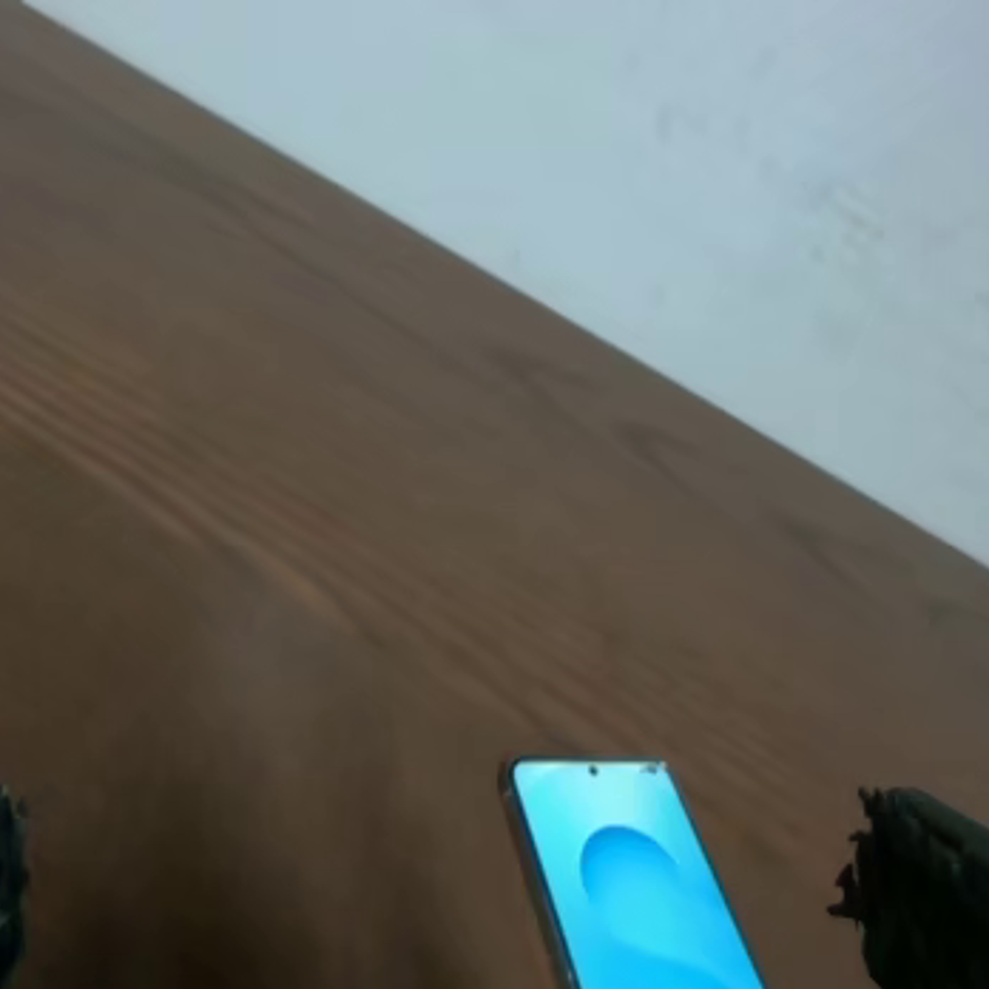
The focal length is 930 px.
Would moving the gripper 300 mm in its pointing direction leave it still before the phone? (yes/no)
=> no
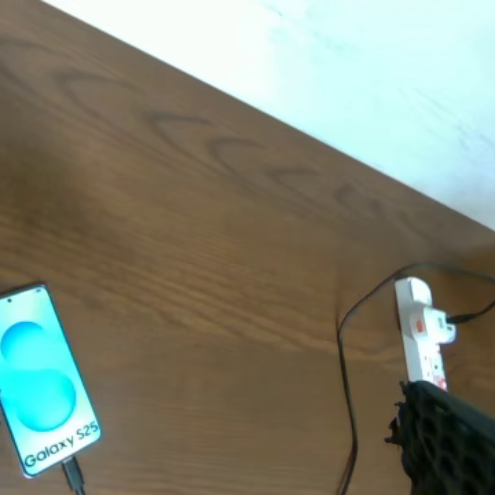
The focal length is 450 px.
Would moving the gripper 100 mm in its pointing direction leave it still before the phone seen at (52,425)? (yes/no)
=> yes
